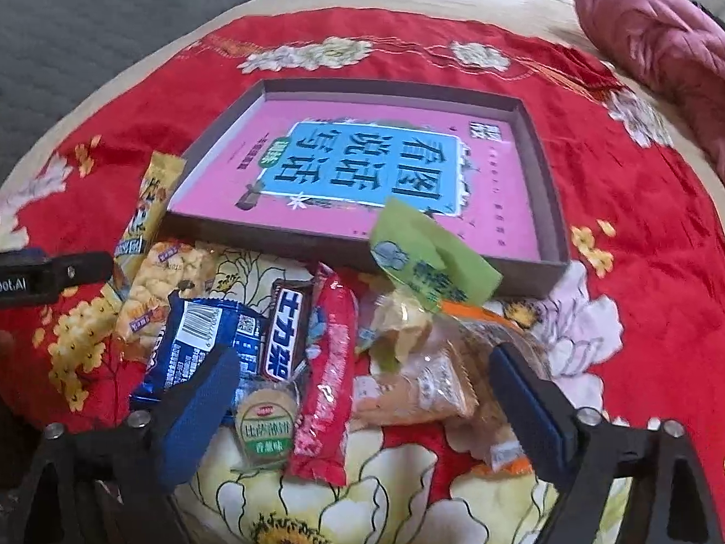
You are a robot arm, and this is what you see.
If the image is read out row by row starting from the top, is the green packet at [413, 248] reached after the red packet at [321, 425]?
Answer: no
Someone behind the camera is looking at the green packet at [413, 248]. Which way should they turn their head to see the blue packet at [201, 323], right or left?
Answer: left
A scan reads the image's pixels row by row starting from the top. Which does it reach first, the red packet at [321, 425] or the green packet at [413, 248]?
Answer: the green packet
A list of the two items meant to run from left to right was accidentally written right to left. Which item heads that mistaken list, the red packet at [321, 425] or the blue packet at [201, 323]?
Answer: the red packet
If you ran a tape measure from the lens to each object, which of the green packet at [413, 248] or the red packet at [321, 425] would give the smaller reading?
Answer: the red packet
